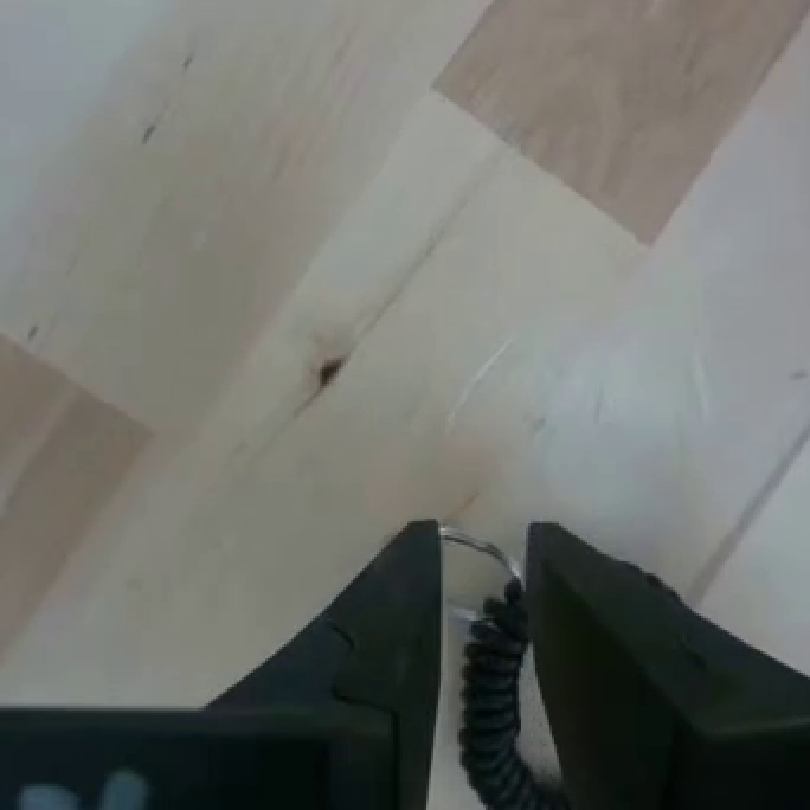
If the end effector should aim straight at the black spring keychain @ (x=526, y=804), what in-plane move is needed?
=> Right: 0.9 cm, down: 5.1 cm
